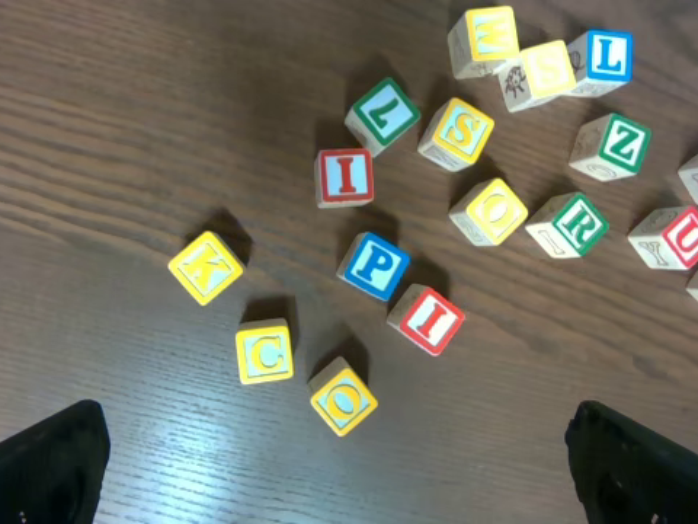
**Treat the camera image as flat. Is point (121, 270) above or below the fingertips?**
Above.

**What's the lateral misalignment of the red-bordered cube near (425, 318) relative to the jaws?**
5 cm right.

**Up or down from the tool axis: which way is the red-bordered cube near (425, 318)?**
Down.

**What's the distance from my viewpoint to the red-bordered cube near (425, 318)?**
About 27 cm.

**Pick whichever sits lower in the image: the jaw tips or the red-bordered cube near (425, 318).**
The jaw tips.

